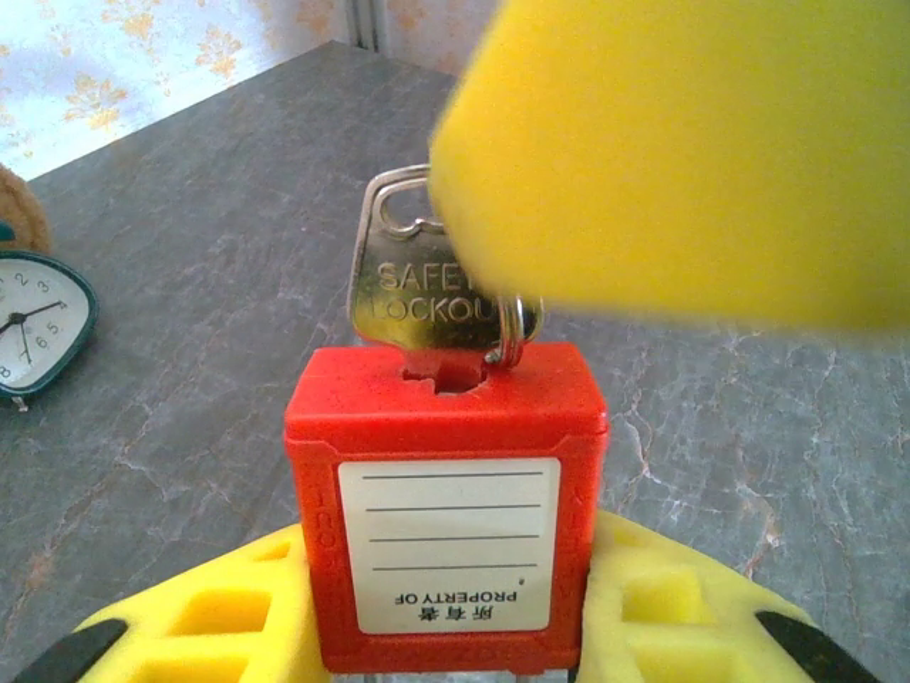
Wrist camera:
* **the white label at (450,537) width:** 1.0 inches
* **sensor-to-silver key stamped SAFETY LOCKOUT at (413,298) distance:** 2.7 inches
